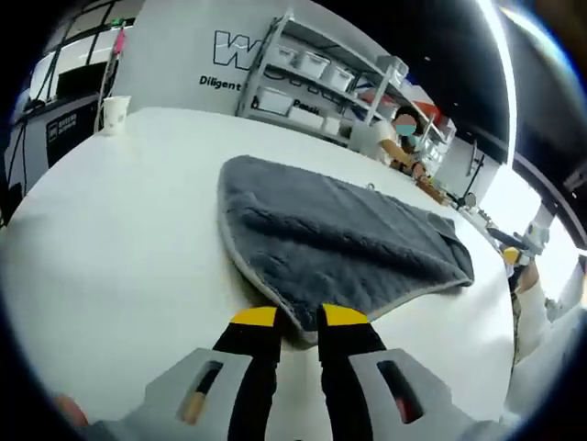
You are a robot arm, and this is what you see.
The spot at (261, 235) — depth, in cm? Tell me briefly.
The spot at (261, 235) sits 17.6cm from the camera.
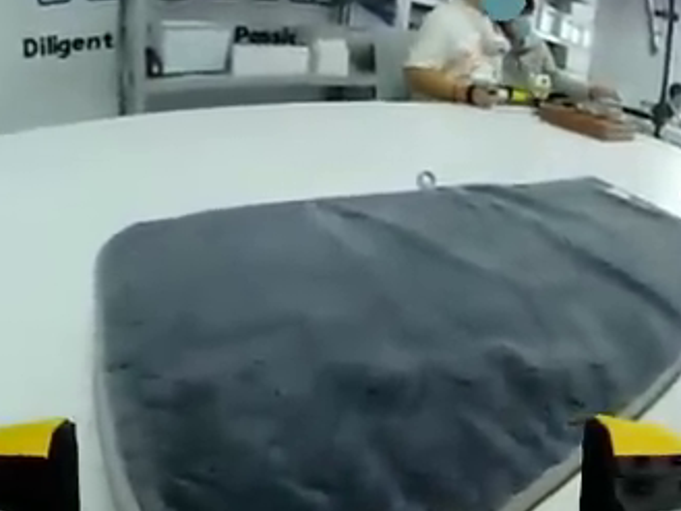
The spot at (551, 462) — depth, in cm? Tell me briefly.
The spot at (551, 462) sits 17.3cm from the camera.
